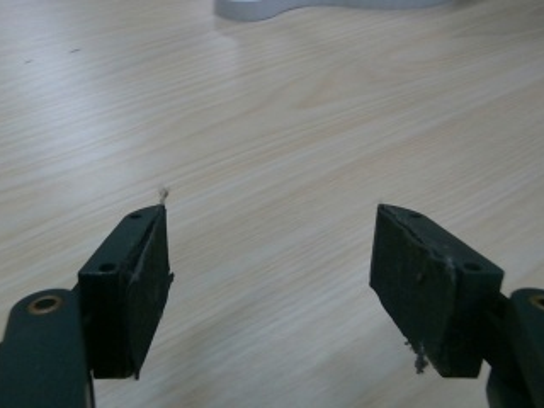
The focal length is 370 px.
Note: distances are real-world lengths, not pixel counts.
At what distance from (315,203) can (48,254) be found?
0.11 meters

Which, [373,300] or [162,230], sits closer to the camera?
[162,230]

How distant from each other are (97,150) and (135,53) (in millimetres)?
113

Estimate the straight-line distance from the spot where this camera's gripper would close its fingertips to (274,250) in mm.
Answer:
35

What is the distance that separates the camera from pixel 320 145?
0.643ft

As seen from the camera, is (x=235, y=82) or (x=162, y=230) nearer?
(x=162, y=230)

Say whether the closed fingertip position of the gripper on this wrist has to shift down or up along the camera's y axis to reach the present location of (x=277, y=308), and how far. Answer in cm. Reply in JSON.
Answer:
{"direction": "down", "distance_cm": 2.9}

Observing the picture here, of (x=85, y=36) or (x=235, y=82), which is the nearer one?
(x=235, y=82)

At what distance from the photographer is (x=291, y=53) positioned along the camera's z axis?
268 mm

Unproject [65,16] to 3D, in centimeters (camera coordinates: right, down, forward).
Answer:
(-17.8, -16.2, 30.3)

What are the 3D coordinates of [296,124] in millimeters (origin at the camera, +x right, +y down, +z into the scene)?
(13, -44, 208)

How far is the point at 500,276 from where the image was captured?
2.73 inches

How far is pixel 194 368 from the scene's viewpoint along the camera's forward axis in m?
0.11

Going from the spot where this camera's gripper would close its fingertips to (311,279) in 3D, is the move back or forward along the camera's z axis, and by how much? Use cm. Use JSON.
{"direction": "forward", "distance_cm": 2.6}

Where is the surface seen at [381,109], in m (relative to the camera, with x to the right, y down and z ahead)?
(0.064, -0.056, 0.223)

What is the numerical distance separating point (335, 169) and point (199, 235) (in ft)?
0.25

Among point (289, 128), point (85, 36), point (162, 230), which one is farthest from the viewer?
point (85, 36)

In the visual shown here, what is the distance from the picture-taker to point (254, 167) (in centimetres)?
18.1

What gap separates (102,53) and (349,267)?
0.762 ft

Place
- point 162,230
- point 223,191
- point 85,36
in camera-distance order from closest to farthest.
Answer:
point 162,230, point 223,191, point 85,36

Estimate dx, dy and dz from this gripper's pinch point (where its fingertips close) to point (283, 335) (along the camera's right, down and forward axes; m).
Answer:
(0.003, 0.037, 0.010)

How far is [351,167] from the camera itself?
185 mm

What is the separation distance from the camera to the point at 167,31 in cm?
28.8

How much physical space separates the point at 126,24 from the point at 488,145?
0.28m

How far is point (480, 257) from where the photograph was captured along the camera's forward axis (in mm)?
75

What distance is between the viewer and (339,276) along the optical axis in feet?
0.46

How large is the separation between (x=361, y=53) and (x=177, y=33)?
0.14m
